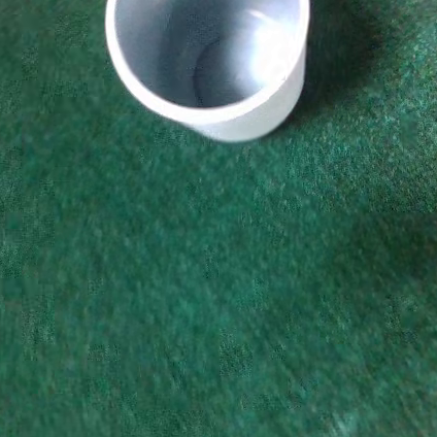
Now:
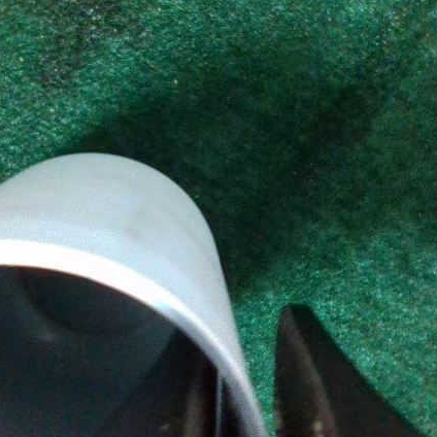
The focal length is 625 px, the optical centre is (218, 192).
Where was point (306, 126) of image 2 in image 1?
[377, 33]
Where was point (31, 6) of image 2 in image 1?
out of view
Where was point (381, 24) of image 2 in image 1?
out of view
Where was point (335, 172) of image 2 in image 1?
[387, 64]
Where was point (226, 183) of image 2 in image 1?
[322, 55]
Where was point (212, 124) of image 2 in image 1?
[324, 19]
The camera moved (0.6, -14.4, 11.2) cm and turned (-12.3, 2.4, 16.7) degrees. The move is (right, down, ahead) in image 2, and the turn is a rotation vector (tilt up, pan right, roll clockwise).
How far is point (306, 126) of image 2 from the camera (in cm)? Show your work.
Same point in image 1: (377, 33)
Lens distortion: small
With the camera's turn undone = (377, 33) rotated by (12.3, -2.4, -16.7) degrees = (286, -157)
Shift in y = -157 − 126 = -283 px
Pixels from centre = -157 − 192 = -349 px
Depth = (focal length × move down − pixels from centre × move ahead) / shift = (625 × (-14.4) − (-349) × 11.2) / (-283) = (-9000 − (-3908.8)) / (-283) = -5091.2 / (-283) = 18.0 cm
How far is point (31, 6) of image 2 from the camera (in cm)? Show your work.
Same point in image 1: out of view, so can't triangulate
Depth by eye ≈ 18.1 cm
